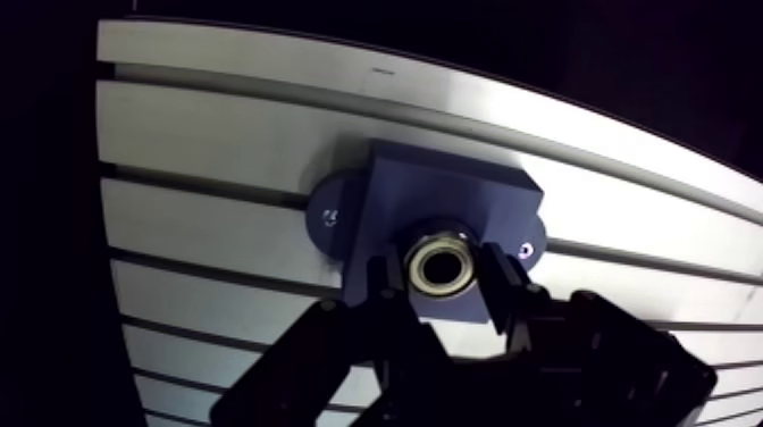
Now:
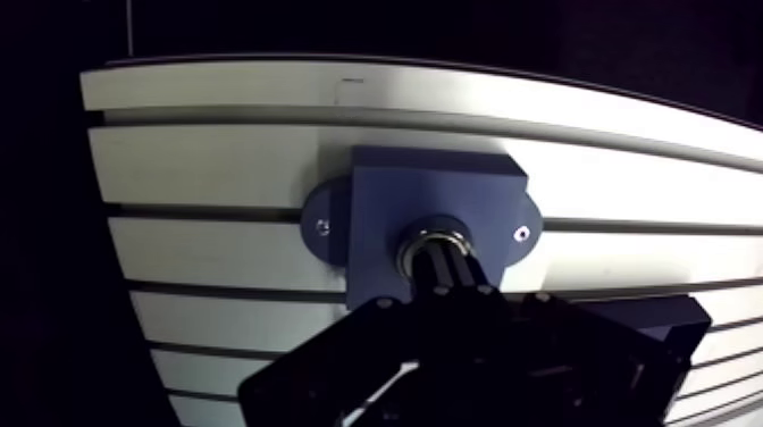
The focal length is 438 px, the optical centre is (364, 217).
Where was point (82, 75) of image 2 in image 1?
[100, 23]
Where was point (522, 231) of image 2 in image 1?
[526, 247]
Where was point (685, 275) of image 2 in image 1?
[668, 313]
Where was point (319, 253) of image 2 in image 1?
[321, 245]
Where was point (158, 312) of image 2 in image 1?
[137, 286]
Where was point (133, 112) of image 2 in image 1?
[147, 71]
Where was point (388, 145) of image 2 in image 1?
[407, 143]
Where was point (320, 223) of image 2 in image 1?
[327, 213]
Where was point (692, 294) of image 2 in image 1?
[672, 332]
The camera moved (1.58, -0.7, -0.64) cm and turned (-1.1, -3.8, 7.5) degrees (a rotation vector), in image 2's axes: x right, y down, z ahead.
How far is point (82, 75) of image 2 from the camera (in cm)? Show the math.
In image 1: (100, 23)
Lens distortion: too large to triangulate
Depth by eye ≈ 16.6 cm
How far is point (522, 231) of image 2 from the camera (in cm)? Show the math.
In image 1: (526, 247)
Lens distortion: too large to triangulate
Depth by eye ≈ 20.9 cm
